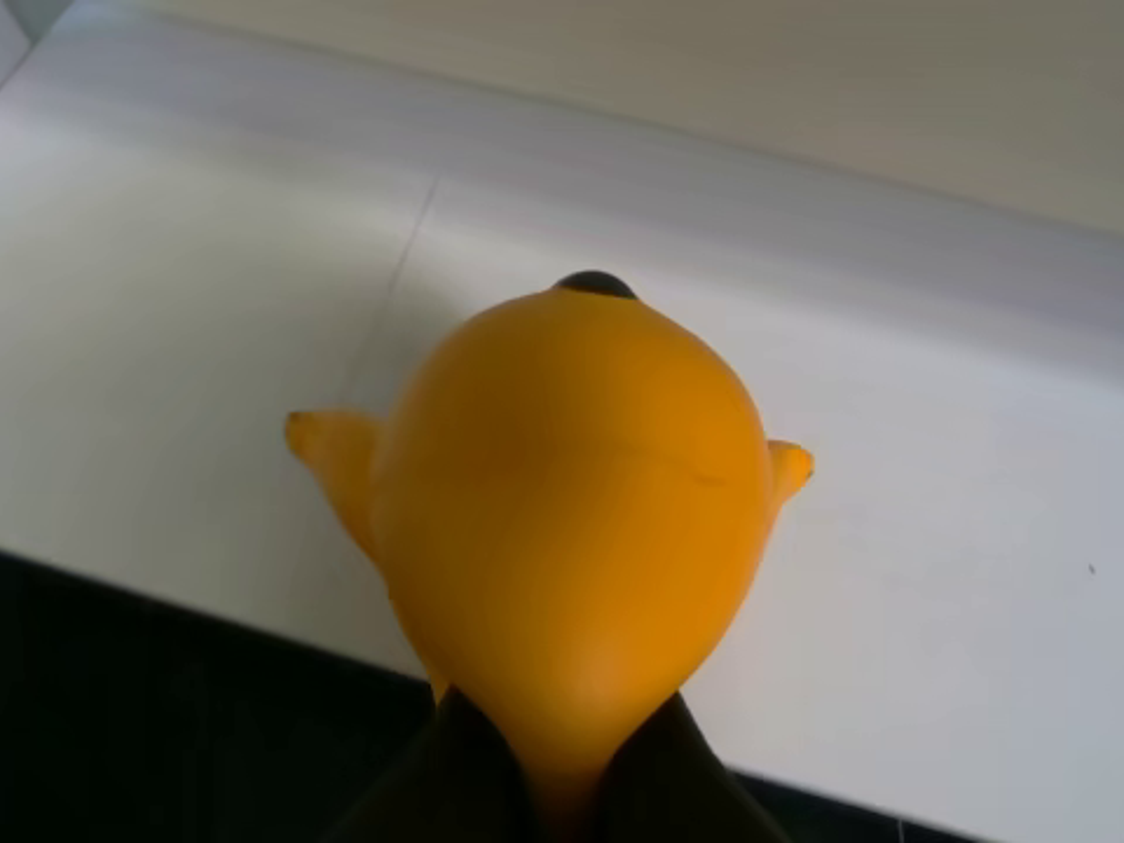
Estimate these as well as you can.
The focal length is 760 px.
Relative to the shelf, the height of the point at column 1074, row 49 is 58 millimetres.
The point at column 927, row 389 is 0 millimetres above the shelf.
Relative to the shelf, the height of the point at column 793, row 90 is 26 millimetres.
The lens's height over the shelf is 193 millimetres.
